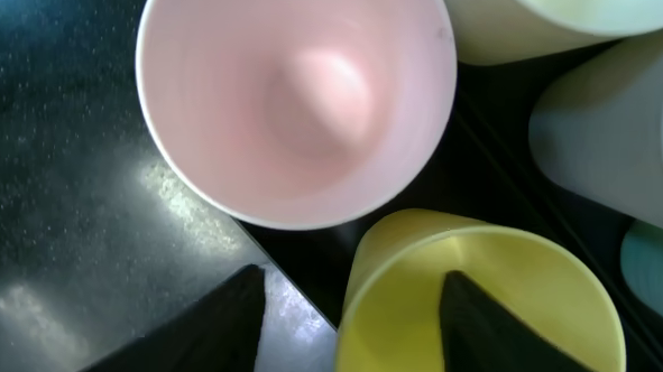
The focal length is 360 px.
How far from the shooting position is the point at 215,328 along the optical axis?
0.075 metres

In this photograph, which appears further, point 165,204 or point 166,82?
point 165,204

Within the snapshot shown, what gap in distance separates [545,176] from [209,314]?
0.160m

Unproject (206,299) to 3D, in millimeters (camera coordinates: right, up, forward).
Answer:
(-27, -25, 79)

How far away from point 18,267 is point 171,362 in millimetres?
169

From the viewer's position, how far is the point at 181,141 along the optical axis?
8.7cm

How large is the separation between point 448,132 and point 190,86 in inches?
4.67

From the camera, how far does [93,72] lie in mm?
168

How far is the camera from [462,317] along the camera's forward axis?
3.48 inches

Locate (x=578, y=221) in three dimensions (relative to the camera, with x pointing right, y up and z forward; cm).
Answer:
(11.9, -1.7, 17.3)

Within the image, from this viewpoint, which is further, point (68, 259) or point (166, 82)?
point (68, 259)

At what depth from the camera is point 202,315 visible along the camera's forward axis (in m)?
0.073

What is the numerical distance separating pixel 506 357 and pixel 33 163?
20.7 centimetres

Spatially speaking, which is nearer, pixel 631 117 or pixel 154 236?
pixel 631 117

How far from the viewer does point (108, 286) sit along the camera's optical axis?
6.95 inches

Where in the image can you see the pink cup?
(297, 91)

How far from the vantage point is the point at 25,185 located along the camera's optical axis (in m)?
0.172

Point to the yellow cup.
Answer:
[544, 293]

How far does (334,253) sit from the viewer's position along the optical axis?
176 millimetres
